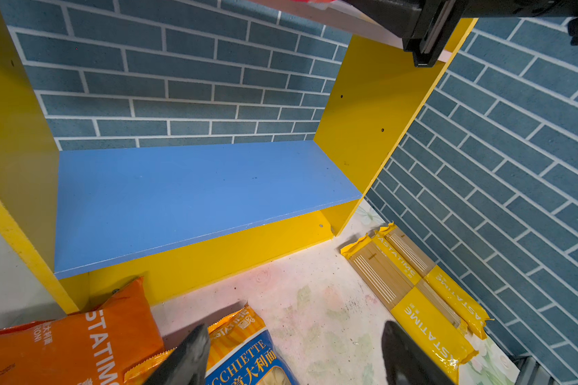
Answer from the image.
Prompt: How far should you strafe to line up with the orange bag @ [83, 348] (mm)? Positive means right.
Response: -236

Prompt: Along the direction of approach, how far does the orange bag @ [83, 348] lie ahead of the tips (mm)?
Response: 102

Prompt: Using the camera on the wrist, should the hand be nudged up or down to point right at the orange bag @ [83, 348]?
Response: down

